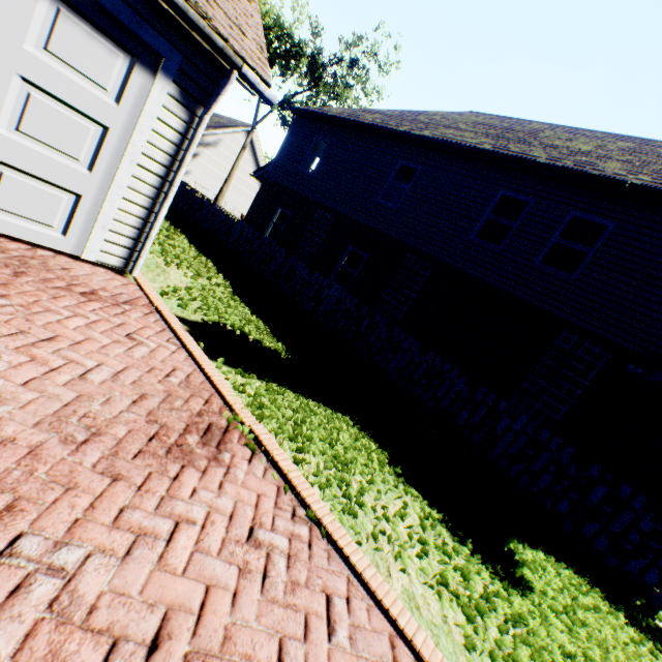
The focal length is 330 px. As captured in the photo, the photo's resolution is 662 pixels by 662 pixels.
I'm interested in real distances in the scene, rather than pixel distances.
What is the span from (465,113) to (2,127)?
18.0 m

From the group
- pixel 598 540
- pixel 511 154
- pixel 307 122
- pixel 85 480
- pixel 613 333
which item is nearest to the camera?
pixel 85 480

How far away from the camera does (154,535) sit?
2031 mm

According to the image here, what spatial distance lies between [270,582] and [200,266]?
6.29 m

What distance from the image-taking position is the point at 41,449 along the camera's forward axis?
2.11 metres

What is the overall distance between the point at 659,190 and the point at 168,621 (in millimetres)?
11054

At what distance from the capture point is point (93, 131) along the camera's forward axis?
4.12 metres

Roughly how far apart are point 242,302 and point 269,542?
16.9 feet

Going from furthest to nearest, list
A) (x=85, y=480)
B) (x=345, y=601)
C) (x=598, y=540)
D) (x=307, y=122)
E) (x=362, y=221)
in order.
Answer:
(x=307, y=122), (x=362, y=221), (x=598, y=540), (x=345, y=601), (x=85, y=480)

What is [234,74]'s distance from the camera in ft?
14.5

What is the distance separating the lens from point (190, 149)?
4.75 m

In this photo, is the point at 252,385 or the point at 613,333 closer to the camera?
the point at 252,385

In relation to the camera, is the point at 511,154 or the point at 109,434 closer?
the point at 109,434

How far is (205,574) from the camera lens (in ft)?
6.54

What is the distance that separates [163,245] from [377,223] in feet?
25.0

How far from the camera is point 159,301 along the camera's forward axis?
495 centimetres

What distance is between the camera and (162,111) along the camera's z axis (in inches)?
174

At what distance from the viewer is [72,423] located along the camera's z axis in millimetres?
2396

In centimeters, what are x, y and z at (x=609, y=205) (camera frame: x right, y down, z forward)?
(698, -315, 829)

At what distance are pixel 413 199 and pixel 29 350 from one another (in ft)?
37.3

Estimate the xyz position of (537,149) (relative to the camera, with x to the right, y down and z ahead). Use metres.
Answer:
(6.45, -5.68, 10.35)

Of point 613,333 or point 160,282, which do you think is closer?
point 160,282

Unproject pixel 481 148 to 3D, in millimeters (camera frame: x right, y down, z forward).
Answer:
(4646, -5636, 10219)
